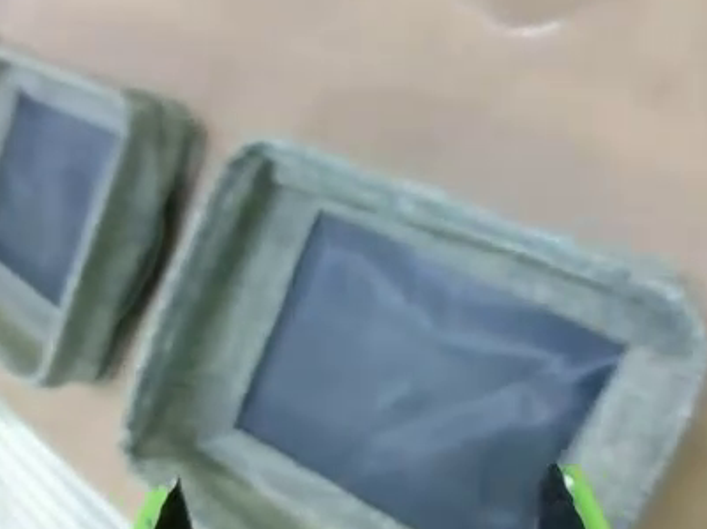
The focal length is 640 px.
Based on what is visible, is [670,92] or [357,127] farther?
[357,127]

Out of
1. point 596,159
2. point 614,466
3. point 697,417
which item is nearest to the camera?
point 614,466

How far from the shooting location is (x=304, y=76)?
1.433 feet

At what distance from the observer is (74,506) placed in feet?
2.280

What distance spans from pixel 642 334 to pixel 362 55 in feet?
0.842

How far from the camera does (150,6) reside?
0.507 meters

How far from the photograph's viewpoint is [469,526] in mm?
355

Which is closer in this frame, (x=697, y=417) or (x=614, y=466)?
(x=614, y=466)

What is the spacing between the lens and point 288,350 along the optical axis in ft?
1.355

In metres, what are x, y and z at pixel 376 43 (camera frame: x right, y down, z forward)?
(0.015, -0.149, 0.417)

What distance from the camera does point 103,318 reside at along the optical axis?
0.443 meters

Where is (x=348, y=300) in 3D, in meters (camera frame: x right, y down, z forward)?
(-0.003, 0.022, 0.399)

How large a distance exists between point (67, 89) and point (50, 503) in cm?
51.1

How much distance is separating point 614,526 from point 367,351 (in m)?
0.185

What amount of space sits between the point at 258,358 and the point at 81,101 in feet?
0.936

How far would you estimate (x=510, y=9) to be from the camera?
380 millimetres

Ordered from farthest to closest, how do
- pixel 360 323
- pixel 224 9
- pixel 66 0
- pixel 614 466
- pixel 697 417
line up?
pixel 66 0 → pixel 224 9 → pixel 360 323 → pixel 697 417 → pixel 614 466

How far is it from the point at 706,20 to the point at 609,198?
0.130 metres

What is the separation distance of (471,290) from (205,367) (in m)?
0.185

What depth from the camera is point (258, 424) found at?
41.8cm

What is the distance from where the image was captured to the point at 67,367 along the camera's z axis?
43.4 centimetres

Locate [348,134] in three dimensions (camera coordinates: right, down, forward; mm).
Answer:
(-3, -85, 420)

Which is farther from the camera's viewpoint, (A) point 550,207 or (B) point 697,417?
(A) point 550,207
